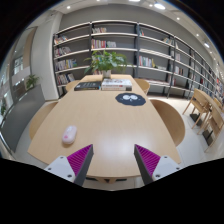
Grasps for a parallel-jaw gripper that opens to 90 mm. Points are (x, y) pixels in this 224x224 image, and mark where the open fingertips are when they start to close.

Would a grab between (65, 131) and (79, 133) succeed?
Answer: Yes

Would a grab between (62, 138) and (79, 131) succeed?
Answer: Yes

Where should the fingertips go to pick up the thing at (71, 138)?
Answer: [[60, 139], [76, 144]]

